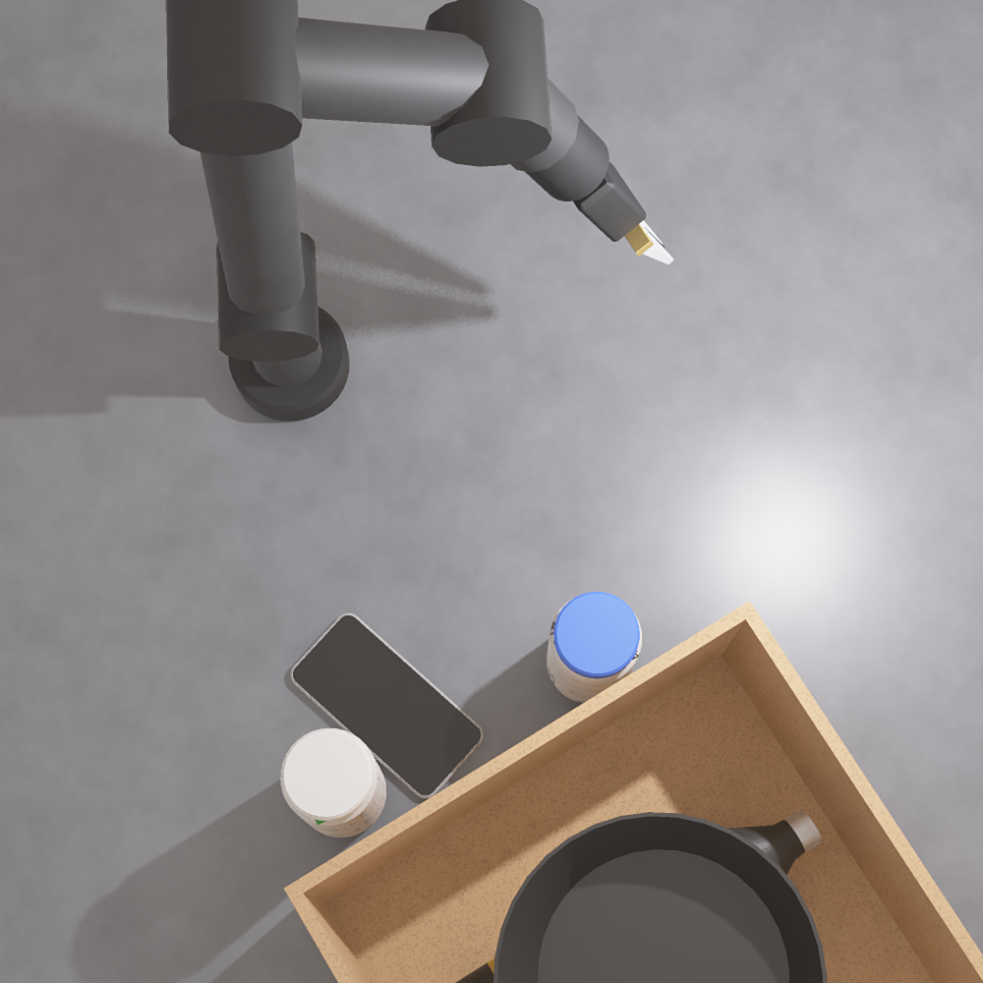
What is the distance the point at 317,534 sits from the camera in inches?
65.58

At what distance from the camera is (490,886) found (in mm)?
1592

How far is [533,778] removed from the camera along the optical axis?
1613 mm

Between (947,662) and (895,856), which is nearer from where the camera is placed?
(895,856)

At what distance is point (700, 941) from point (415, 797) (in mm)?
272

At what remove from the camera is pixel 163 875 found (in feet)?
5.245

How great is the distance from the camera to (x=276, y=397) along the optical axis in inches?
65.28

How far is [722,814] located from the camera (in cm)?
160.5

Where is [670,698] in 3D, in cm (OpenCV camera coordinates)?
(14.7, 16.9, 162.8)

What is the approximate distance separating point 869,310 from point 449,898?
61.2cm

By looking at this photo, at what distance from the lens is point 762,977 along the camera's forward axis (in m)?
1.458

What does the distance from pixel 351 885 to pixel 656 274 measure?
577 millimetres

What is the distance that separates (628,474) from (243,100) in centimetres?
66.1

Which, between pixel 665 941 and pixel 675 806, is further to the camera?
pixel 675 806

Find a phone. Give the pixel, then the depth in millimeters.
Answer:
[387,705], 1622 millimeters

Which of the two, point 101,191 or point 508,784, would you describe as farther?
point 101,191

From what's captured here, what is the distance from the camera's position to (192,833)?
1.607m

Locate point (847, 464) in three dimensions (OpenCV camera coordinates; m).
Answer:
(0.300, -0.023, 1.678)
